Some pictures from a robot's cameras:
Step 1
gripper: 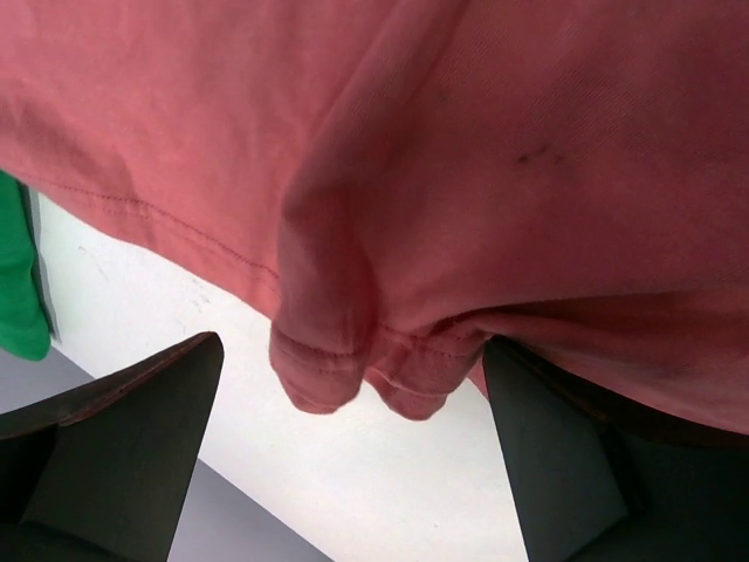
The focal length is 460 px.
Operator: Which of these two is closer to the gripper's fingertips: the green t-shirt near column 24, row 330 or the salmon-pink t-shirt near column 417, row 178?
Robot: salmon-pink t-shirt
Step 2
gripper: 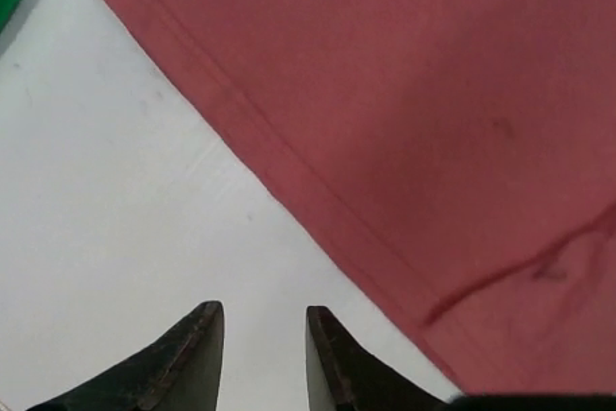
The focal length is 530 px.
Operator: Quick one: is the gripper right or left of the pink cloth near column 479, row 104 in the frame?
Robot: left
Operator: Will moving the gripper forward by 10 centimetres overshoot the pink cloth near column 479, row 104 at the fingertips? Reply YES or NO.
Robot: NO
